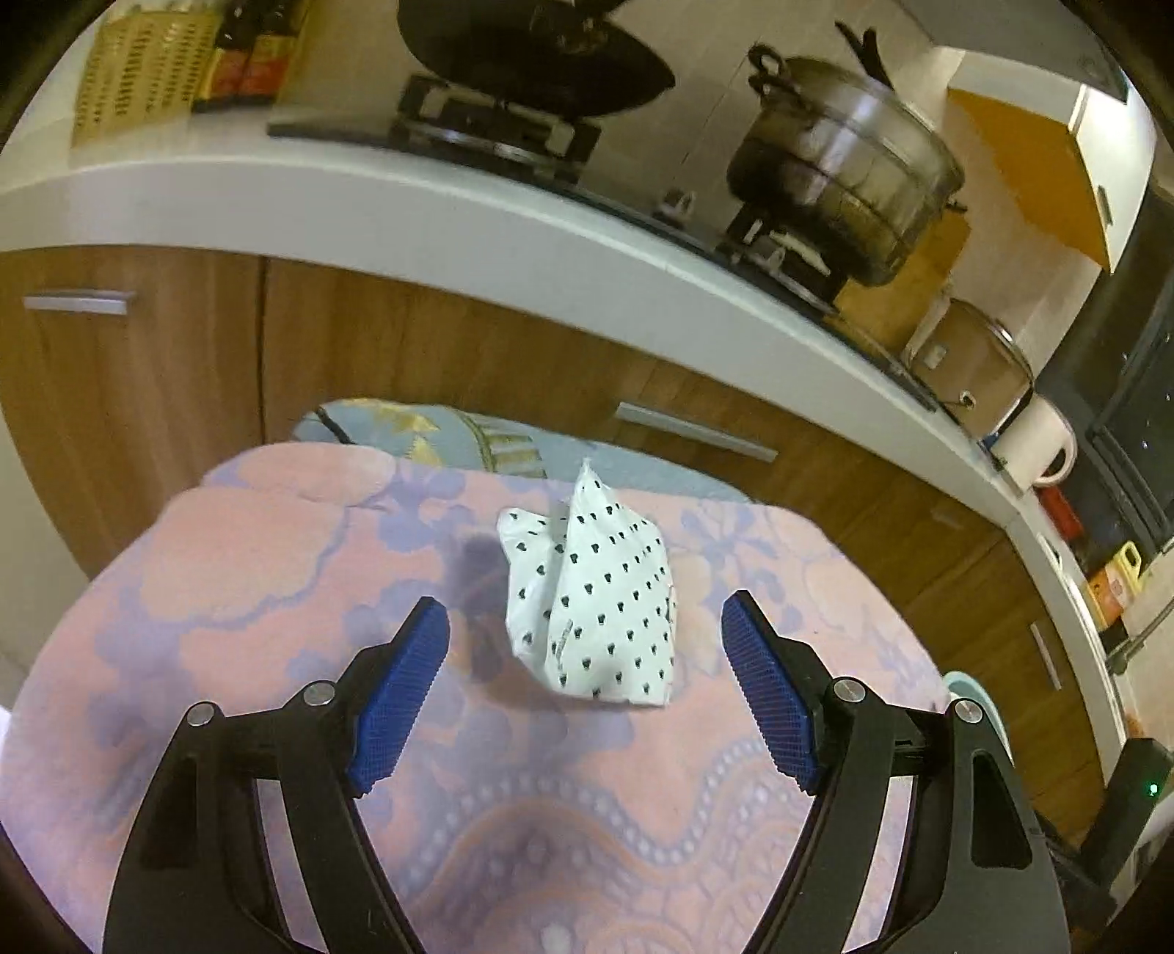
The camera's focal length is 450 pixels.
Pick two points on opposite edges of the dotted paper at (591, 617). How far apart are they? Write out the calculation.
Real size ≈ 7.9 cm
Endpoints: (579, 475), (598, 699)
Apparent size = √((598 - 579)² + (699 - 475)²) = 225 px
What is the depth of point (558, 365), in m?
0.258
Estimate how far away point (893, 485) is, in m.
0.412
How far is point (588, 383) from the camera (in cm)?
27.0
